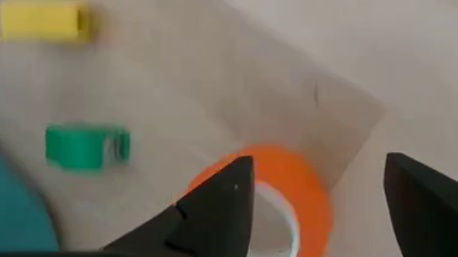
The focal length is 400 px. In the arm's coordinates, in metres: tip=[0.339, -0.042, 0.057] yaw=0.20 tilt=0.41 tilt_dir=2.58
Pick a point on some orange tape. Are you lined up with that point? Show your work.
Orange tape: at (269, 224)
Going straight down, the gripper lands at: (347, 135)
Gap right in the image: about -0.034 m
Gap up in the image: about -0.042 m
Image right, in the arm's axes = (cos(yaw), sin(yaw)) = (cos(0.20), sin(0.20)) = (0.980, 0.199)
Image up, in the arm's axes = (-sin(yaw), cos(yaw)) = (-0.199, 0.980)
Move = gap right * image right + gap up * image up = -0.034 * (0.980, 0.199) + (-0.042) * (-0.199, 0.980) = (-0.025, -0.048) m
Target = tip + move = (0.339, -0.042) + (-0.025, -0.048) = (0.314, -0.090) m
Distance to move = sqrt((-0.025)^2 + (-0.048)^2) = 0.054 m
Lined up (within 0.02 m)? 0.054 >= 0.02, so no
